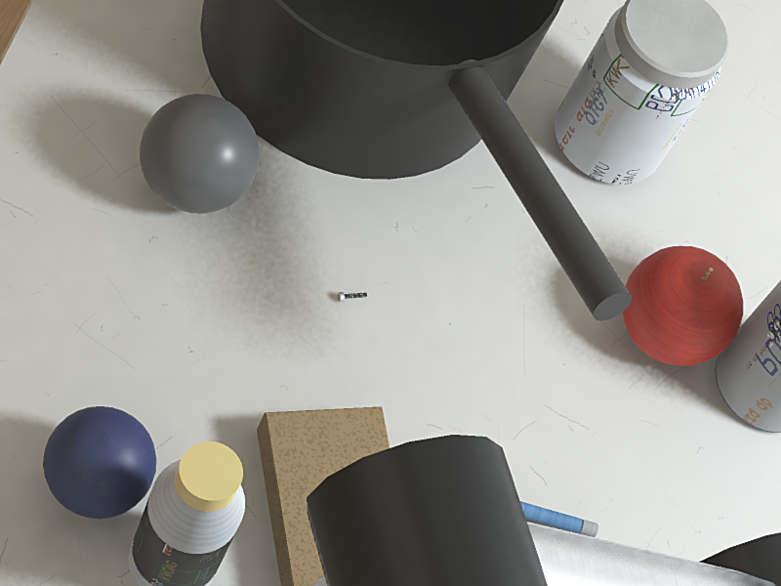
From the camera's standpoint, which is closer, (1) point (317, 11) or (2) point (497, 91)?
(2) point (497, 91)

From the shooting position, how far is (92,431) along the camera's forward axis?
938 mm

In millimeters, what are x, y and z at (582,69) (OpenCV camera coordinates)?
(115, -133, 1136)

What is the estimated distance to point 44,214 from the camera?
3.465 feet

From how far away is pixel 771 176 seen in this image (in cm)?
120.5

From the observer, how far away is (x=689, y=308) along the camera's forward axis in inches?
41.87

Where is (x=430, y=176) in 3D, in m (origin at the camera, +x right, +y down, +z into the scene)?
(0.024, -0.070, 1.137)

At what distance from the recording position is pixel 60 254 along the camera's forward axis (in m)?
1.046

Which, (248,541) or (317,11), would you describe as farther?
(317,11)

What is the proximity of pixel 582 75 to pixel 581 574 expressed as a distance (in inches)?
20.92

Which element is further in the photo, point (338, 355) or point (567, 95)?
point (567, 95)

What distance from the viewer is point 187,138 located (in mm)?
1029

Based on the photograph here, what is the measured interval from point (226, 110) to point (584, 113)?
8.78 inches

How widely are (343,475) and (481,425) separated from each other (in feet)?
1.448

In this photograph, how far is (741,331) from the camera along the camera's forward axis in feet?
3.571

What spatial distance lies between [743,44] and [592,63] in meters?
0.183

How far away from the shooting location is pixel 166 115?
3.410 ft
